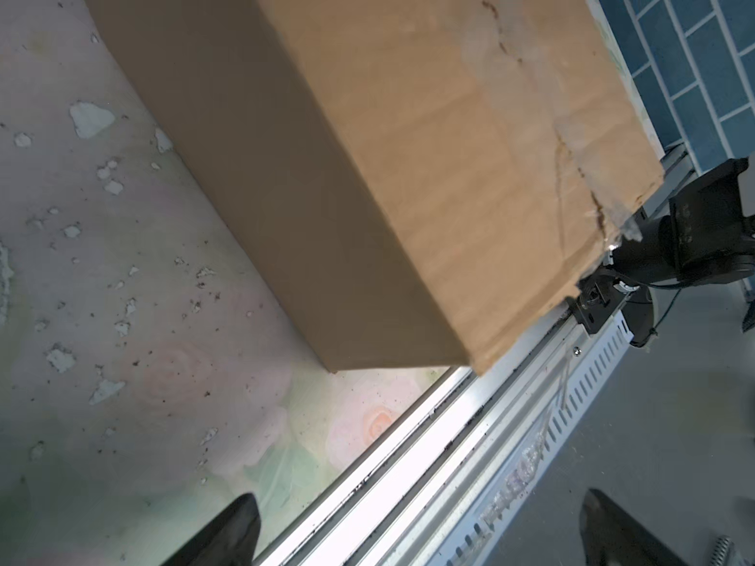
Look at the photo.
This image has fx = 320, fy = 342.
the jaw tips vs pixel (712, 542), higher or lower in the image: higher
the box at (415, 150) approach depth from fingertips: 2.9 cm
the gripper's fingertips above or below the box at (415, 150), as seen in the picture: below
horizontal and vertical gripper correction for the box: right by 0.1 cm, up by 8.6 cm
